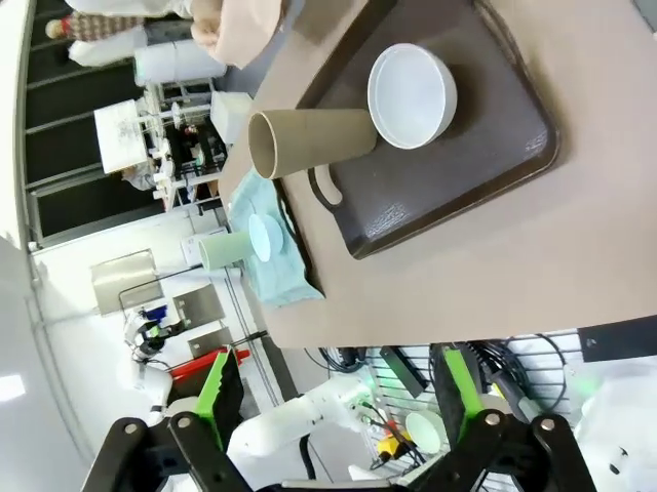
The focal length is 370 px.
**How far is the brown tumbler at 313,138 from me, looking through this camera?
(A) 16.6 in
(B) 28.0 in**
(A)

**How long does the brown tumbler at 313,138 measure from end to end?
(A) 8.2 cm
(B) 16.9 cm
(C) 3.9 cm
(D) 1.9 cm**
(B)

